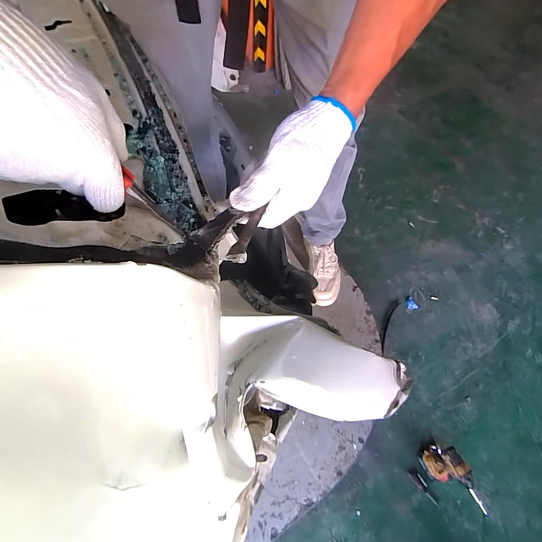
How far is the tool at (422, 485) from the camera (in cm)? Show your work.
Edge pixels: (409, 468), (438, 503)
Real span across the view ≈ 18.6 cm
Span in pixels = sqrt((438 - 409)^2 + (503 - 468)^2) = 45 px
Focal length ≈ 300 px
Distance from the camera = focal length * real span / span in pixels = 300 * 18.6 / 45 = 124.0 cm
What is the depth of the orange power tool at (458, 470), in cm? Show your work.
Edge pixels: (429, 442), (488, 517)
Real span across the view ≈ 37.1 cm
Span in pixels = sqrt((488 - 429)^2 + (517 - 442)^2) = 95 px
Distance from the camera = focal length * real span / span in pixels = 300 * 37.1 / 95 = 117.2 cm
